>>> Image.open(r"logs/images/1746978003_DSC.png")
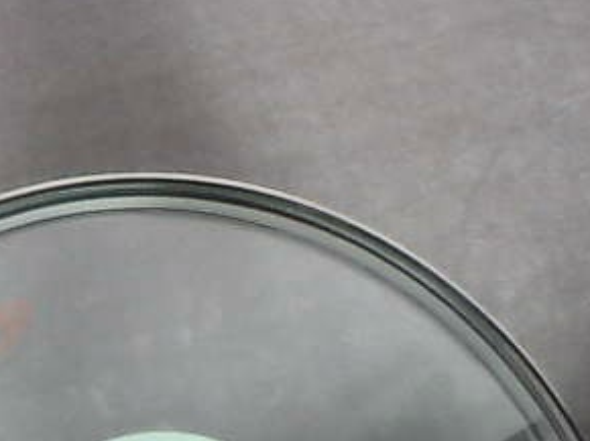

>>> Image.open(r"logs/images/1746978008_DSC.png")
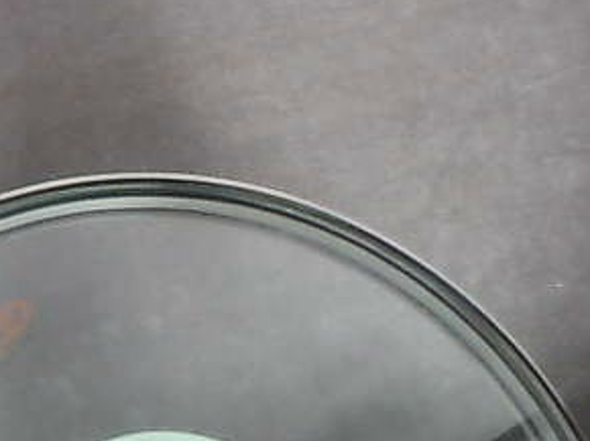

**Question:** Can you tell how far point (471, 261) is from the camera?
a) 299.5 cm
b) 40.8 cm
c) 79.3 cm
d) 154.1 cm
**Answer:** b

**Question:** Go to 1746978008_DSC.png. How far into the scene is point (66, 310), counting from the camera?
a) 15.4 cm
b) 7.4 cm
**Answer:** a

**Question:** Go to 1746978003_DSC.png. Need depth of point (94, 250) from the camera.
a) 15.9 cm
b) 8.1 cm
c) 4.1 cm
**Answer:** a

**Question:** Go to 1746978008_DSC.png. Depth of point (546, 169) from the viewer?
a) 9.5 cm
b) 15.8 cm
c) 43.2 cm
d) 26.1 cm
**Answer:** c

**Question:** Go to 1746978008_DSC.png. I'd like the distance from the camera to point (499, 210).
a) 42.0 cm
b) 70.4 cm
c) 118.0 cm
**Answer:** a

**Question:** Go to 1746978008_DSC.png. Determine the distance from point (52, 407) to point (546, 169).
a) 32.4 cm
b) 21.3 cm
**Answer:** a

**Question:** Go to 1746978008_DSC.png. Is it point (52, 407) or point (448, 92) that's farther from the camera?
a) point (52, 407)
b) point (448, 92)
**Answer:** b

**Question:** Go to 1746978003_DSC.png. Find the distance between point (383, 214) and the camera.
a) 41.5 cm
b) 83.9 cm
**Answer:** a

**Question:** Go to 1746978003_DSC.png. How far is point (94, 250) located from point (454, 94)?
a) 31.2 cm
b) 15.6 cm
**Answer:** a

